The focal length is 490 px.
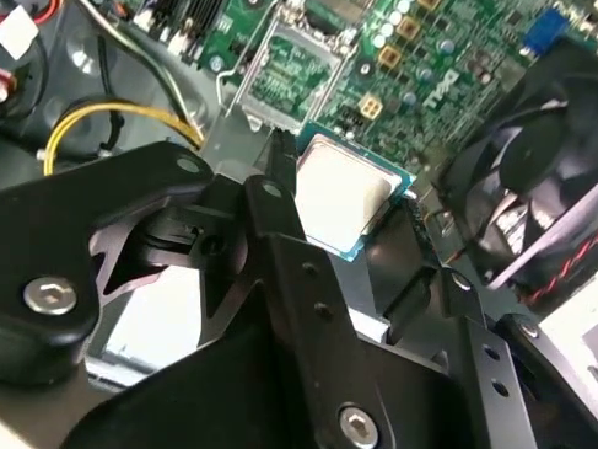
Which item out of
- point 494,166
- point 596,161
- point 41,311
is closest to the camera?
point 41,311

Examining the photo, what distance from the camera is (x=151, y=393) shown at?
62mm

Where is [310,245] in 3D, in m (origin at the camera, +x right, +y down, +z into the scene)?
(0.002, 0.004, 0.095)

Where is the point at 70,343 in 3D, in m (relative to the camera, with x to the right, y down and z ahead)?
(-0.029, 0.015, 0.062)

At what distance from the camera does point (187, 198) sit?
10.2cm

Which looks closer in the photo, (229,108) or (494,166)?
(494,166)

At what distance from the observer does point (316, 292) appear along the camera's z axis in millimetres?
84

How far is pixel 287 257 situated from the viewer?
0.09 metres

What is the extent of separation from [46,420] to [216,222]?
0.06 m

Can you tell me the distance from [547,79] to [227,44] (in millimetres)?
173

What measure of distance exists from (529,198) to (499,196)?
0.02 m

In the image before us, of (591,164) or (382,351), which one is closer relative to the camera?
(382,351)

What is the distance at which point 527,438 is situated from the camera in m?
0.08

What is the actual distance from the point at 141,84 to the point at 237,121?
7.5cm

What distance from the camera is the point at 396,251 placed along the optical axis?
5.61 inches

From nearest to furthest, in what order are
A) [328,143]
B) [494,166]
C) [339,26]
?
[328,143] < [494,166] < [339,26]

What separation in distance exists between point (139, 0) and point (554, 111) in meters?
0.23

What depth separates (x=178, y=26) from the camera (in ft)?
0.88

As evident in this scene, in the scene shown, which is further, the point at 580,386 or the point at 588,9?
the point at 588,9

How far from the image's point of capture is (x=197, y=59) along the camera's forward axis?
28.8 centimetres

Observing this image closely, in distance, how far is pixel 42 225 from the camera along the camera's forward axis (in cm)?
7.4

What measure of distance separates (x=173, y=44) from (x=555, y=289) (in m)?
0.22

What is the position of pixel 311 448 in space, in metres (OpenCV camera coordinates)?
(0.002, 0.027, 0.059)
